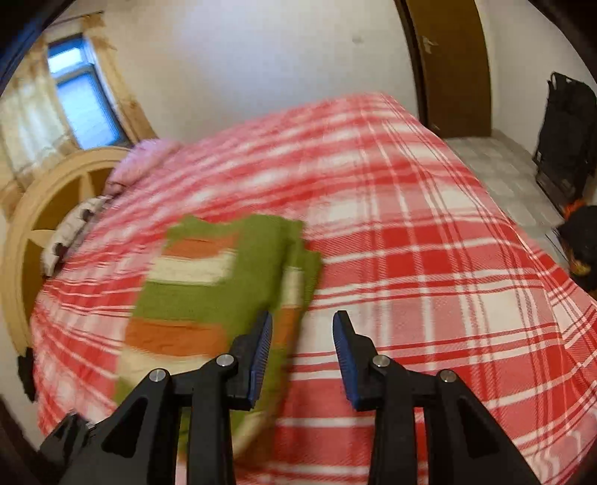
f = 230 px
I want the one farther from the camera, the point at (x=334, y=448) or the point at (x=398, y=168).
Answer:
the point at (x=398, y=168)
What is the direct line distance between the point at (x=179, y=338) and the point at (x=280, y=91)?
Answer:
roughly 2.185 m
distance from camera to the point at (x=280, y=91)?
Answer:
roughly 1.689 m
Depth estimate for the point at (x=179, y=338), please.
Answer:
roughly 0.187 m
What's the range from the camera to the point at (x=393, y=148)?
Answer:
roughly 0.389 m
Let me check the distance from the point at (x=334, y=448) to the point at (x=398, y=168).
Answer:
roughly 0.380 m
